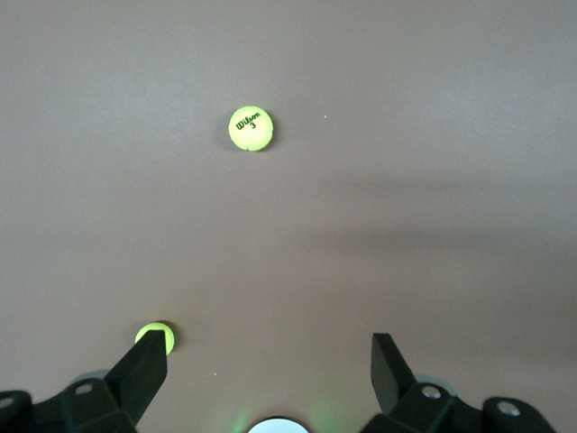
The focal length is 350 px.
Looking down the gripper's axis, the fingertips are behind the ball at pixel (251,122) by 37 centimeters.
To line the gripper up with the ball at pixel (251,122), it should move 5 centimeters left and 18 centimeters up.
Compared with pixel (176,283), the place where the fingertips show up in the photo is lower.
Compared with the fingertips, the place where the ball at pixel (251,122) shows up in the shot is higher.
